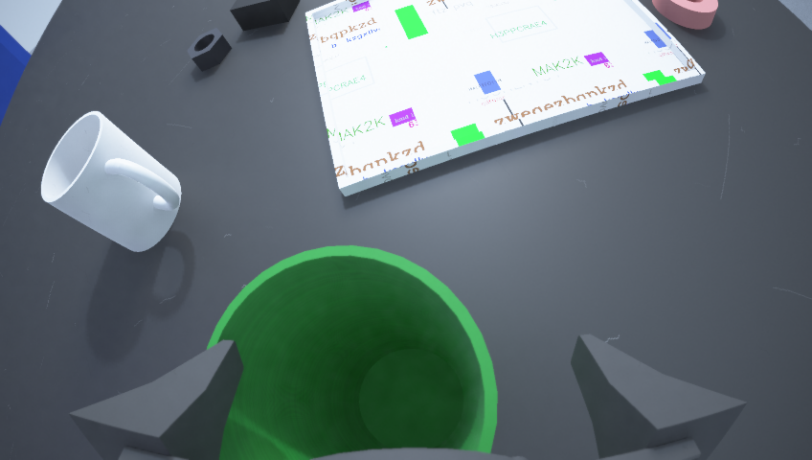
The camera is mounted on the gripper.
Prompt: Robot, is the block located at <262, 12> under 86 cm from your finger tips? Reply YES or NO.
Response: YES

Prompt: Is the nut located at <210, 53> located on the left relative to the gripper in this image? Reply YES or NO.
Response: YES

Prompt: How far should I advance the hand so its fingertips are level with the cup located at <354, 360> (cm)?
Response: 5.7 cm

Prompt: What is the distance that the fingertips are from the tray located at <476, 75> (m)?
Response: 0.219 m

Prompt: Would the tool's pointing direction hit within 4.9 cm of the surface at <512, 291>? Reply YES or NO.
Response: NO

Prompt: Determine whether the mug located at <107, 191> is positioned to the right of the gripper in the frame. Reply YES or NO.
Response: NO

